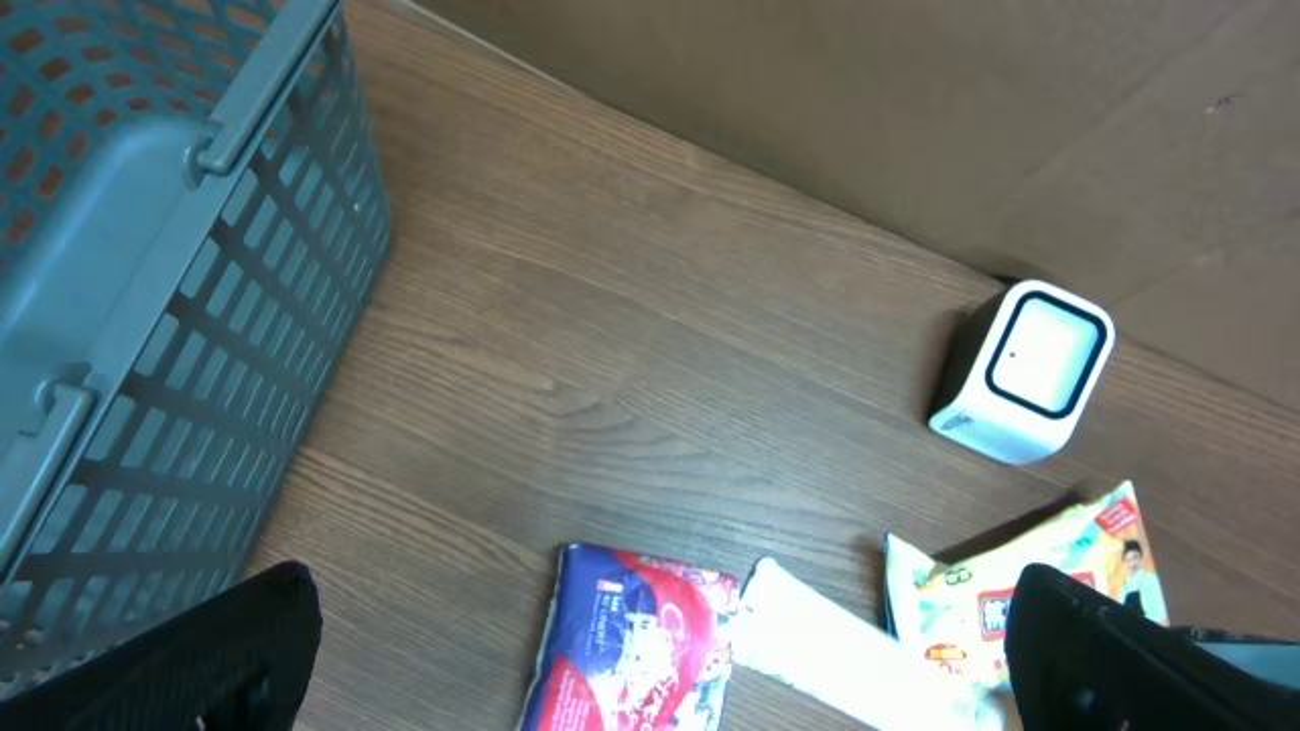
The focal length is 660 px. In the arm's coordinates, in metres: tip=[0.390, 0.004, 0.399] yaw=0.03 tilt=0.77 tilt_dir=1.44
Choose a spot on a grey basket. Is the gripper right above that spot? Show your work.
Grey basket: pixel (196, 202)
Where the gripper would land: (566, 577)
Offset right in the picture: about -0.156 m
Offset up in the picture: about 0.139 m
Picture right, in the arm's axes = (cos(yaw), sin(yaw)) = (cos(0.03), sin(0.03)) = (1.000, 0.030)
Picture up, in the arm's axes = (-sin(yaw), cos(yaw)) = (-0.030, 1.000)
Move = offset right * picture right + offset up * picture up = -0.156 * (1.000, 0.030) + 0.139 * (-0.030, 1.000) = (-0.160, 0.134) m
Goal = tip + move = (0.390, 0.004) + (-0.160, 0.134) = (0.230, 0.138) m
Length of the move = sqrt((-0.160)^2 + 0.134^2) = 0.209 m
Lined up (within 0.02 m)? 0.209 >= 0.02, so no
